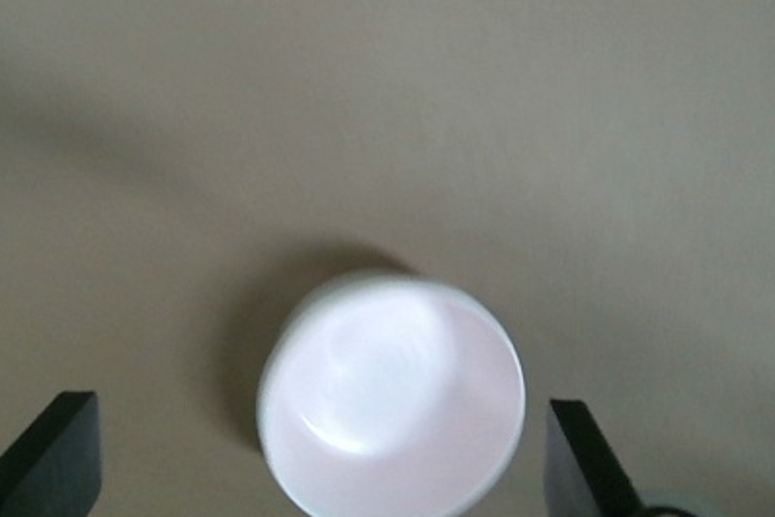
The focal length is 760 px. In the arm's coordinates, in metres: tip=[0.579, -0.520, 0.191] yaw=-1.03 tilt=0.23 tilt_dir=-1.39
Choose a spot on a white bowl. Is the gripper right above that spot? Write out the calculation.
White bowl: pixel (393, 387)
Spot straight below the gripper: (259, 224)
Gap right in the picture ≈ 0.057 m
Gap up in the picture ≈ -0.078 m
Picture right, in the arm's axes = (cos(yaw), sin(yaw)) = (cos(-1.03), sin(-1.03)) = (0.515, -0.857)
Picture up, in the arm's axes = (-sin(yaw), cos(yaw)) = (0.857, 0.515)
Move = gap right * picture right + gap up * picture up = 0.057 * (0.515, -0.857) + (-0.078) * (0.857, 0.515) = (-0.037, -0.089) m
New position = tip + move = (0.579, -0.520) + (-0.037, -0.089) = (0.542, -0.609) m
Distance to move = sqrt((-0.037)^2 + (-0.089)^2) = 0.096 m
Lined up (within 0.02 m)? 0.096 >= 0.02, so no
